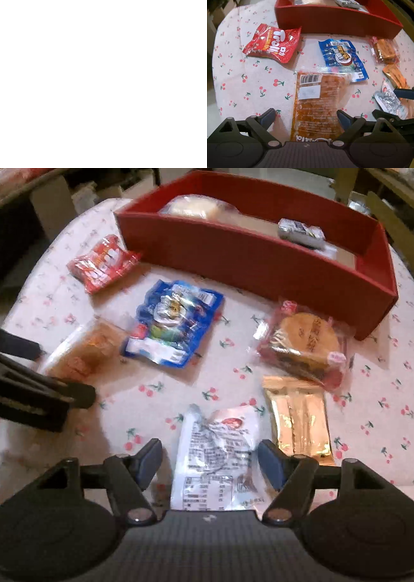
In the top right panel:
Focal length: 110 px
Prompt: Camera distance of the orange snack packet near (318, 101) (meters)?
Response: about 0.140 meters

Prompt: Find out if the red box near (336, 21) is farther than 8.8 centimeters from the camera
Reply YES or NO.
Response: YES

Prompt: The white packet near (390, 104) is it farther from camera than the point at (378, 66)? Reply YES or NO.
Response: NO

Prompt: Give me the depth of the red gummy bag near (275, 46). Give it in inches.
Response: about 7.0 inches

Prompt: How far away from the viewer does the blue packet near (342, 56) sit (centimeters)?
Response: about 17.7 centimeters

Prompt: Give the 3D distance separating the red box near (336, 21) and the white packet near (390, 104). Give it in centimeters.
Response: about 18.4 centimeters

